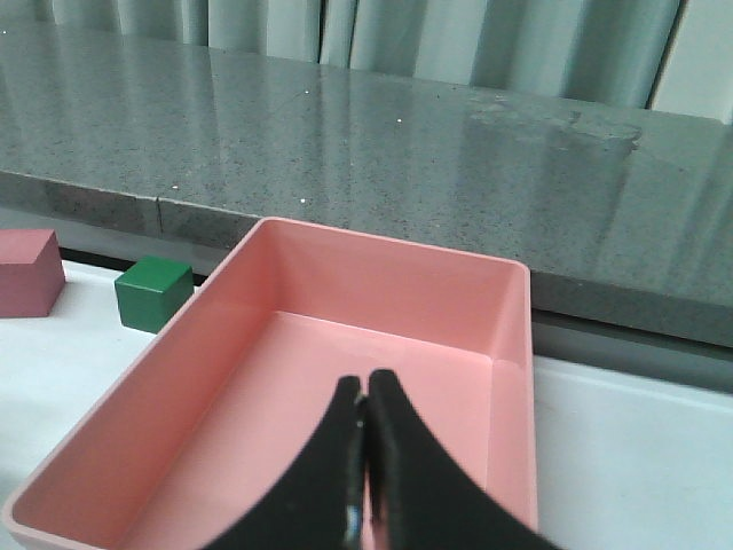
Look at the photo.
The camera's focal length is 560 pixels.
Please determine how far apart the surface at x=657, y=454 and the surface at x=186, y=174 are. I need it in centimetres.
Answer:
50.2 centimeters
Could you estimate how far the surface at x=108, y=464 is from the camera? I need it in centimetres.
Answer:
32.2 centimeters
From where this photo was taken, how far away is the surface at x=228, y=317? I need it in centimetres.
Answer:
45.1 centimeters
